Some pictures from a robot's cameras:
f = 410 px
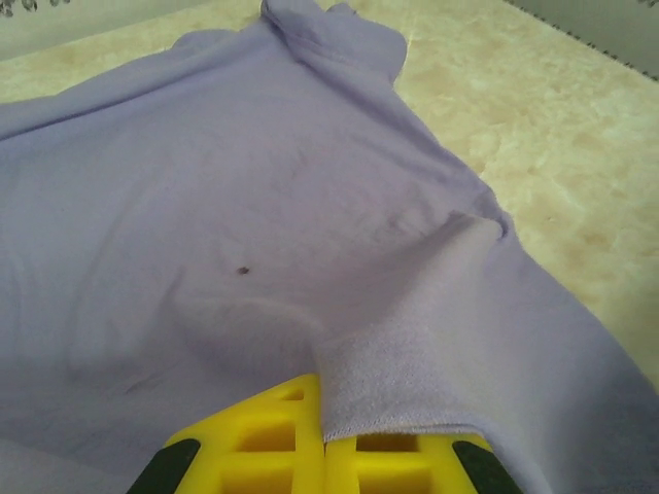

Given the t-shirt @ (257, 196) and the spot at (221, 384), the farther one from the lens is the t-shirt @ (257, 196).
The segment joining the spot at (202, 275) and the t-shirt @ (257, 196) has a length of 0.09 metres.
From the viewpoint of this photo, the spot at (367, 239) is 0.32 metres away.
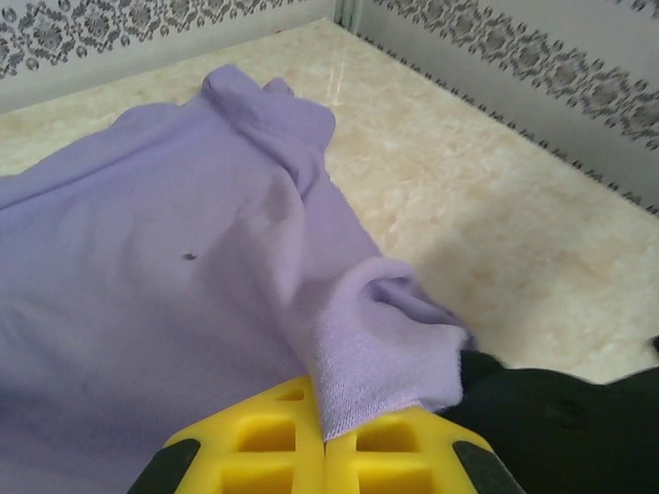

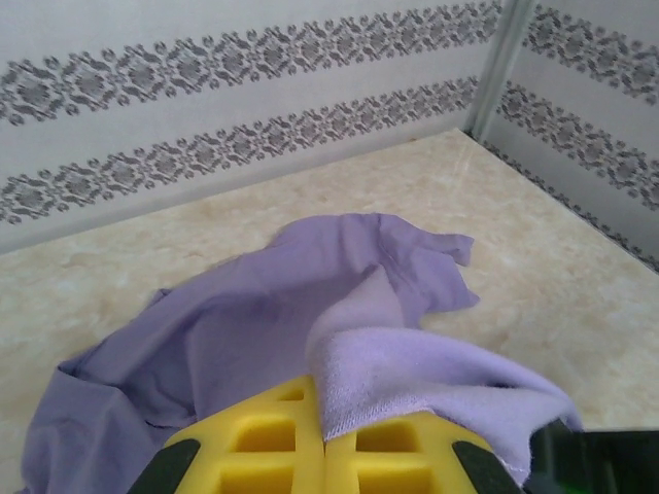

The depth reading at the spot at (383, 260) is 0.55 metres.
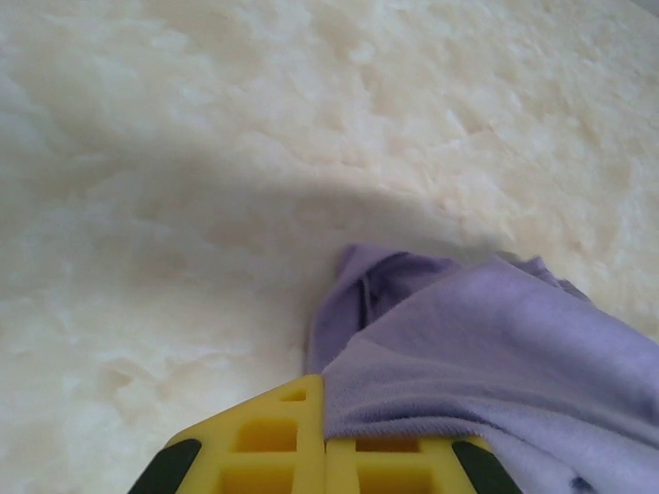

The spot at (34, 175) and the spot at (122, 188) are 0.04 metres apart.
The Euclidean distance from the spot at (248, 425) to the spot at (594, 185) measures 0.43 metres.
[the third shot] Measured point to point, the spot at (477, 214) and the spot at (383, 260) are 0.22 metres apart.
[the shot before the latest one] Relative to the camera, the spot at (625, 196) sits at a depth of 0.66 metres.
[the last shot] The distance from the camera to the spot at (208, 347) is 0.20 metres.
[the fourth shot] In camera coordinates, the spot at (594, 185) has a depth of 0.38 metres.
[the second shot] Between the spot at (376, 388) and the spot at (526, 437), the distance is 0.05 metres.
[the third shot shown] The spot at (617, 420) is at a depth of 0.44 metres.
